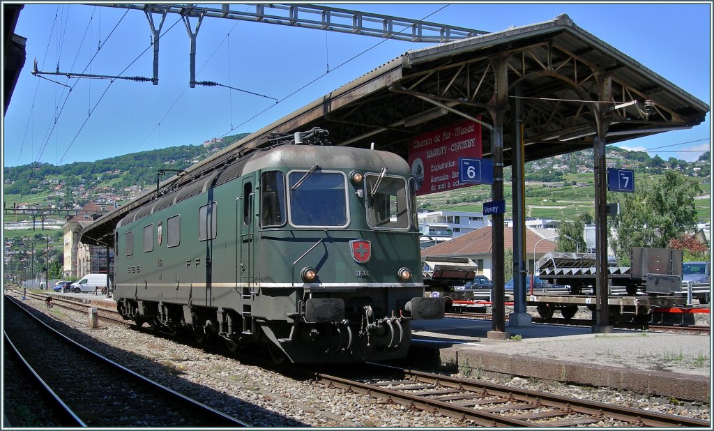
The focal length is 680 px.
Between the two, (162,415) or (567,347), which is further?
(567,347)

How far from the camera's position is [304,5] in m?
18.5

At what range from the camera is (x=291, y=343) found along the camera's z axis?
1039 cm

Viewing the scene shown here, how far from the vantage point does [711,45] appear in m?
8.49

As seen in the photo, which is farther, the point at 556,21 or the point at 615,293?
the point at 615,293

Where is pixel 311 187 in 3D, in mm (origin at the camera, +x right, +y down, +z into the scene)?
(-719, -434, 10648)

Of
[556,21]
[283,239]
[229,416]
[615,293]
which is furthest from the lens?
[615,293]

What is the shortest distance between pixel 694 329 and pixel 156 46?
14.5 metres

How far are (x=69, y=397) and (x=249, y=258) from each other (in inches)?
129

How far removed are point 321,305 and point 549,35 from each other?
7.93m

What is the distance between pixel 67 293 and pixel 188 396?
66.2m

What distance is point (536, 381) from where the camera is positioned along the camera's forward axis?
9852mm

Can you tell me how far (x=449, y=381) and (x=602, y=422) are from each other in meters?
2.79

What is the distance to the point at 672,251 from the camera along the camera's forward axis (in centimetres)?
1838

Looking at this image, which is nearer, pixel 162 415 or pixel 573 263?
pixel 162 415

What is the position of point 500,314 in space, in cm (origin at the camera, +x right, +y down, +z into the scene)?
(289, 198, 1355)

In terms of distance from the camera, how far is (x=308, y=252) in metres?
10.3

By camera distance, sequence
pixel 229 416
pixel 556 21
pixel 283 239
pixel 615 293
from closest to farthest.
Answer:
1. pixel 229 416
2. pixel 283 239
3. pixel 556 21
4. pixel 615 293

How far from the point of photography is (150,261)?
56.9 feet

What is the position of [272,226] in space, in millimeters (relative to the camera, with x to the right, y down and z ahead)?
(-1294, 166, 10414)

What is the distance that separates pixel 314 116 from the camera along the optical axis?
614 inches

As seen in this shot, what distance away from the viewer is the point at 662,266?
18641mm

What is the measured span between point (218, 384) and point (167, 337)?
874cm
